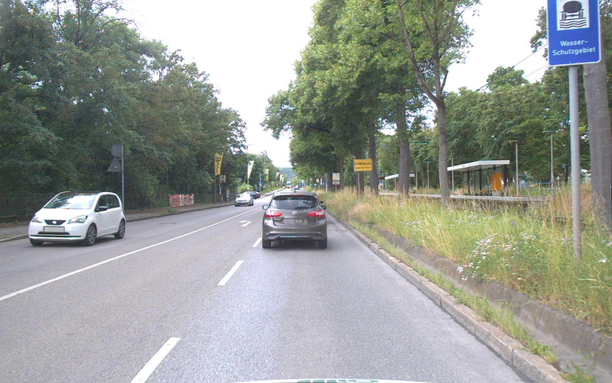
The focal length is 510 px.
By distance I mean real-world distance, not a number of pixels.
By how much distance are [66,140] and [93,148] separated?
553 centimetres

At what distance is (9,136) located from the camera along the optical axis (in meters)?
22.8

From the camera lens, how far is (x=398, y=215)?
45.4ft

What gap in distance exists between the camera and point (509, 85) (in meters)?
48.6

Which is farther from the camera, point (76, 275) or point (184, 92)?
point (184, 92)

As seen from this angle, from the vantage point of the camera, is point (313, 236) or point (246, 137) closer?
point (313, 236)

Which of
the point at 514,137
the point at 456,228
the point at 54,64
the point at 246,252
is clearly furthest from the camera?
the point at 514,137

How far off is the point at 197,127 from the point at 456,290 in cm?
4156

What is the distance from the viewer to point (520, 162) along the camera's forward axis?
46.2m

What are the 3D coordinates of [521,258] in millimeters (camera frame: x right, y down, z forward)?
(2373, 754, 5812)

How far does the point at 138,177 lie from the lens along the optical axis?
37292mm

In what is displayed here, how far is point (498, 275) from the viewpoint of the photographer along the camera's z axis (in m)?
6.63

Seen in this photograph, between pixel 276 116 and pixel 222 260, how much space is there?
88.2 ft

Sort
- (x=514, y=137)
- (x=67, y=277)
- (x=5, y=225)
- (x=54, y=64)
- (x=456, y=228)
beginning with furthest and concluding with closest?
(x=514, y=137) → (x=54, y=64) → (x=5, y=225) → (x=456, y=228) → (x=67, y=277)

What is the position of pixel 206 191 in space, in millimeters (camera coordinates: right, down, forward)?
(-12601, 297, 62232)

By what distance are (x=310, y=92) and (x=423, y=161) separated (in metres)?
54.3

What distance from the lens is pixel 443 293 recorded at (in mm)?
7134

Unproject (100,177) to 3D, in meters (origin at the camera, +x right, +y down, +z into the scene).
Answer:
(-12.92, -0.62, 31.64)

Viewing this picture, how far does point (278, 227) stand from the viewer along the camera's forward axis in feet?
42.9

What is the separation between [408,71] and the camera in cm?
1926

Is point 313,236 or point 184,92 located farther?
point 184,92

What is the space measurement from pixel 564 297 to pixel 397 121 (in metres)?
18.7

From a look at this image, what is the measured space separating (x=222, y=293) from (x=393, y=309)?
99.8 inches
